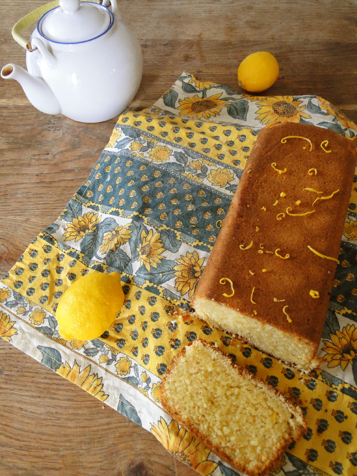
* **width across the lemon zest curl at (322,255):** 0.3 centimetres.
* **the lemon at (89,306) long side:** 7.5 centimetres.
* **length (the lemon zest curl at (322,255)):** 3.1 centimetres.
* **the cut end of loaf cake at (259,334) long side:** 12.1 centimetres.
